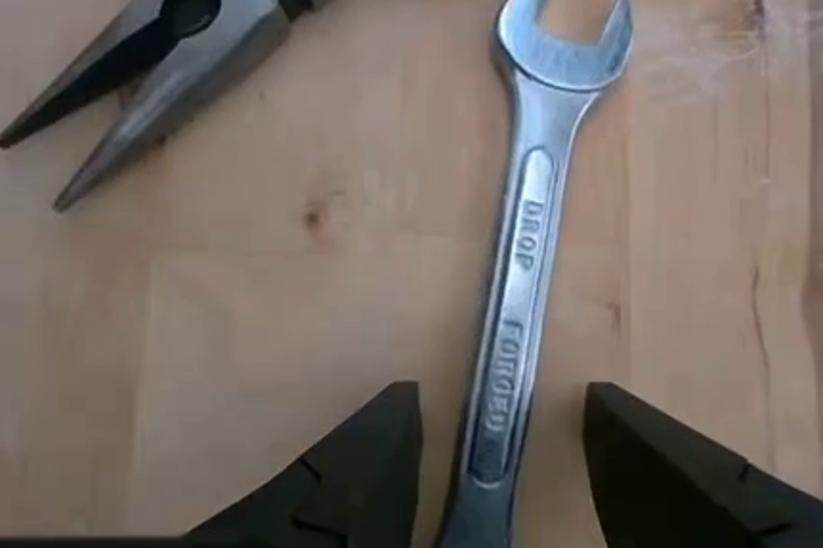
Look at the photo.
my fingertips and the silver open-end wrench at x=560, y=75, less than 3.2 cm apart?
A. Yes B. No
B

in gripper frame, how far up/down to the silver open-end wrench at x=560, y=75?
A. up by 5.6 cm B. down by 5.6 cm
A

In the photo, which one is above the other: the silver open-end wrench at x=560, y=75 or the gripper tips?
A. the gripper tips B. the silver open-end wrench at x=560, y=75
B

